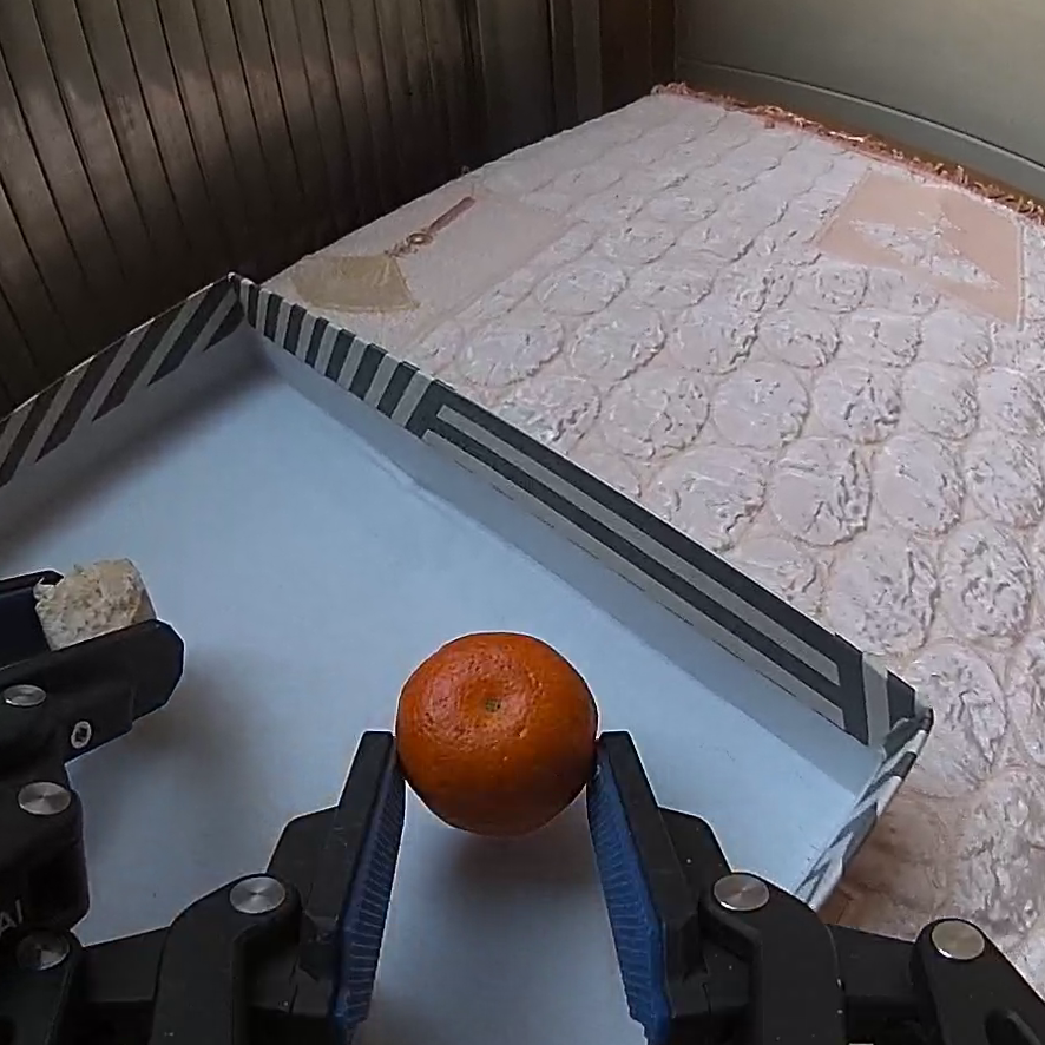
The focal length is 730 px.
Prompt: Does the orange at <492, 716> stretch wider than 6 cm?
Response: no

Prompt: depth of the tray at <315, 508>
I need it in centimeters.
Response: about 19.1 cm

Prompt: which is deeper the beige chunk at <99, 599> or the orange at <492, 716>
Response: the beige chunk

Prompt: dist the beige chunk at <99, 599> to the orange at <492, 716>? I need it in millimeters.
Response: about 89 mm

